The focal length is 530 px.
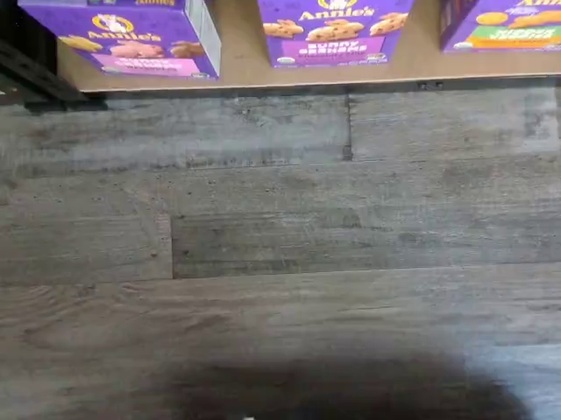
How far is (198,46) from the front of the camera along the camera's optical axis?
0.51 m

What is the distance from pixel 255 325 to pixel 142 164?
0.848 feet

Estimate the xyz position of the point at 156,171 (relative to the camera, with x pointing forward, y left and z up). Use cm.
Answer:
(69.7, 17.4, 6.3)

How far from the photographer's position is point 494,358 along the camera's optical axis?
2.174 feet

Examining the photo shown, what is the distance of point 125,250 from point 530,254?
0.52 m

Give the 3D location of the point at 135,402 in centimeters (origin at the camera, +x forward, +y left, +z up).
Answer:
(67.9, 19.5, -23.3)

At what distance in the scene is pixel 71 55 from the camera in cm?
63.6

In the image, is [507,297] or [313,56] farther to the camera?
[507,297]

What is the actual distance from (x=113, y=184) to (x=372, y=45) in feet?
1.22

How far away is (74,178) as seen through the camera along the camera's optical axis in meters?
0.70

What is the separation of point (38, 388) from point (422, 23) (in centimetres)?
66.0

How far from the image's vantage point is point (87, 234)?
69.5cm

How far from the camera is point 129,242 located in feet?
2.27

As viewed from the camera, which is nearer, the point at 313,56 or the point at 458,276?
the point at 313,56

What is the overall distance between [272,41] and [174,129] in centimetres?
21.4

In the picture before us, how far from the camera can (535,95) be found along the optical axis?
68.5 cm

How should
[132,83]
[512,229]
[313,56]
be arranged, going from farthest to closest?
[512,229], [132,83], [313,56]

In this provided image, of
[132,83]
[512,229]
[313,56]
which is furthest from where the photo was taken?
[512,229]

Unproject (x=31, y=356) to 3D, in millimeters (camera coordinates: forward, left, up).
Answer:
(688, 331, -177)

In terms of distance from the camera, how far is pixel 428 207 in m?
0.68

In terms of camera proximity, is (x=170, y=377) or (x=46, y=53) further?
(x=170, y=377)

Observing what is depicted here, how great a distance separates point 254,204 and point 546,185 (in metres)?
0.37

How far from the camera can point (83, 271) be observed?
0.69 m
